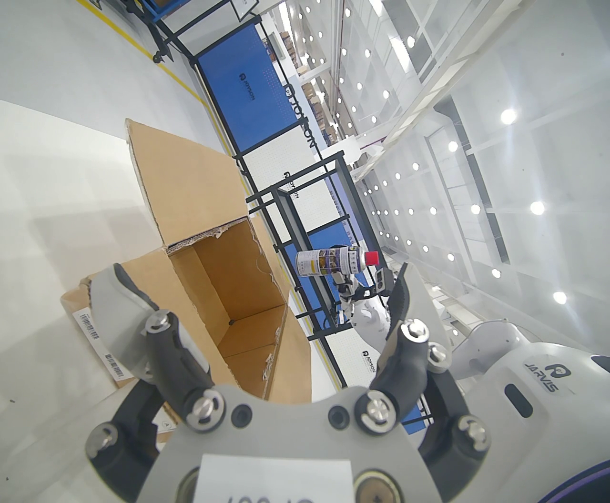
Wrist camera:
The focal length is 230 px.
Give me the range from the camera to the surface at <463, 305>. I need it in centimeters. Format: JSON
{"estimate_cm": 530.2}

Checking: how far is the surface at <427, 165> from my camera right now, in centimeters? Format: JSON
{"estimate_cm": 496.1}

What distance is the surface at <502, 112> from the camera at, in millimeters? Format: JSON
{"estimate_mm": 3349}

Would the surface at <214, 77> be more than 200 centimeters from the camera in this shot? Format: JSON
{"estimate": true}

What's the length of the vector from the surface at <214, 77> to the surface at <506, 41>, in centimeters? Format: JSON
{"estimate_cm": 425.1}

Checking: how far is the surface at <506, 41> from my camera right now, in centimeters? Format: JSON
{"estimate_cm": 284.3}

